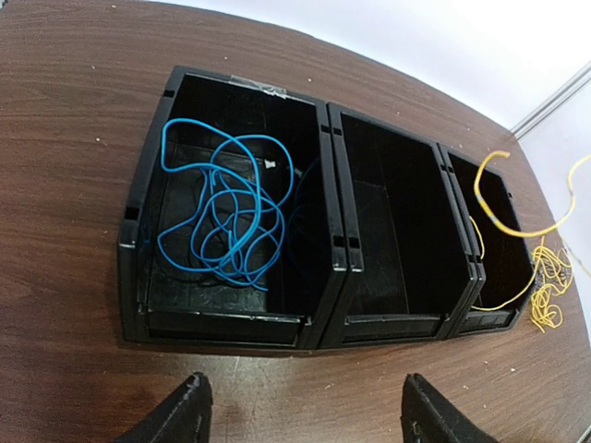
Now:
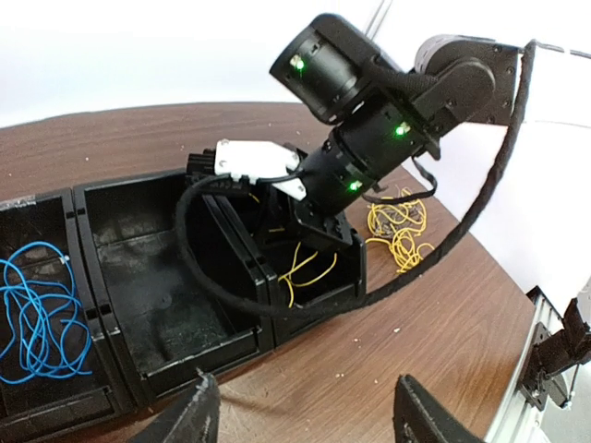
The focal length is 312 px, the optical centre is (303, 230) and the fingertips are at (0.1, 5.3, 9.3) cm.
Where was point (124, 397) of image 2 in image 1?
[317, 333]
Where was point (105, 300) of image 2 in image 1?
[355, 233]
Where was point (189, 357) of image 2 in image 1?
[389, 318]
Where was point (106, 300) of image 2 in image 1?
[356, 234]
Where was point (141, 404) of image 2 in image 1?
[322, 346]
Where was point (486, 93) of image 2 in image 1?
out of view
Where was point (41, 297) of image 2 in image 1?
[239, 192]
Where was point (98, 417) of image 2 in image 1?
[275, 342]
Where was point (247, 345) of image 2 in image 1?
[426, 327]
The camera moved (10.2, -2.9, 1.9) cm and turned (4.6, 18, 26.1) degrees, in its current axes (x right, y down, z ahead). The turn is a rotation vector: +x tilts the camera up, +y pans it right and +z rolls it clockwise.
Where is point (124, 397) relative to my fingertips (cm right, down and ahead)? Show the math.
Same point in image 1: (317, 333)
Lens distortion: too large to triangulate
Estimated depth ≈ 16.3 cm
Right of the camera ≈ -11.9 cm
Down from the camera ≈ 11.1 cm
From the fingertips = (right, down, depth) − fingertips = (-11.9, 11.1, 16.3) − (0.1, 5.3, 9.3) = (-12.0, 5.8, 7.0) cm
Between the fingers? no
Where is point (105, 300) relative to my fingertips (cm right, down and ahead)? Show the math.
Same point in image 1: (355, 233)
Lens distortion: too large to triangulate
Estimated depth ≈ 16.8 cm
Right of the camera ≈ -12.6 cm
Down from the camera ≈ 4.4 cm
From the fingertips = (right, down, depth) − fingertips = (-12.6, 4.4, 16.8) − (0.1, 5.3, 9.3) = (-12.7, -0.9, 7.5) cm
Between the fingers? no
